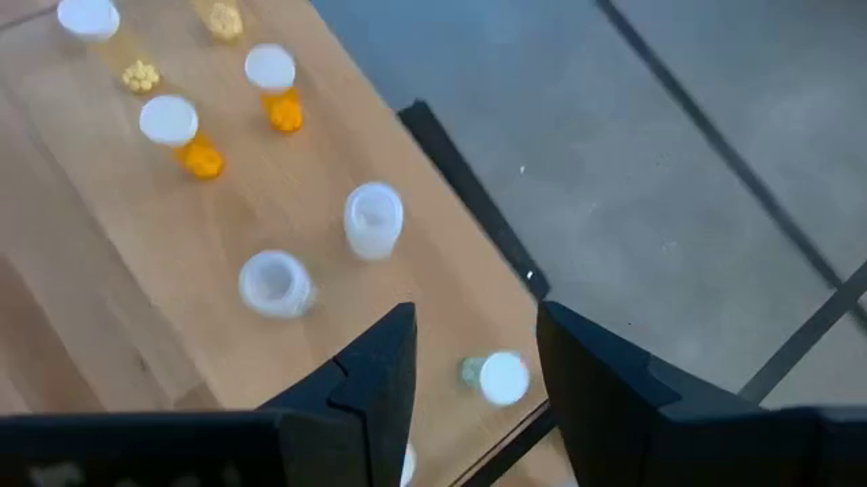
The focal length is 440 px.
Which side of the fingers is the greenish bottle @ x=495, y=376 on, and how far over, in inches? Right by 0.6 inches
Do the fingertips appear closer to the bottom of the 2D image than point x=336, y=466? No
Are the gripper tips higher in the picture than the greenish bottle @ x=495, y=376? Yes
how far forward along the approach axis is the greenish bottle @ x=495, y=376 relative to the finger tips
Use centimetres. 9.2 centimetres
